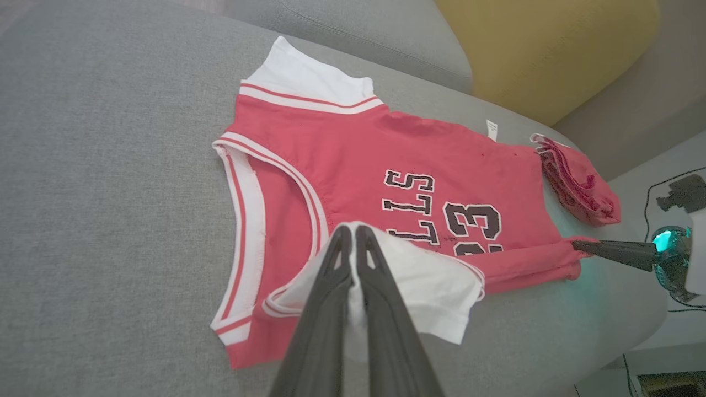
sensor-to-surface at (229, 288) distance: 18.1 cm
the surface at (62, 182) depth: 17.4 cm
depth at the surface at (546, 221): 38.3 cm
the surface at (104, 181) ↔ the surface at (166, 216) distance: 5.0 cm
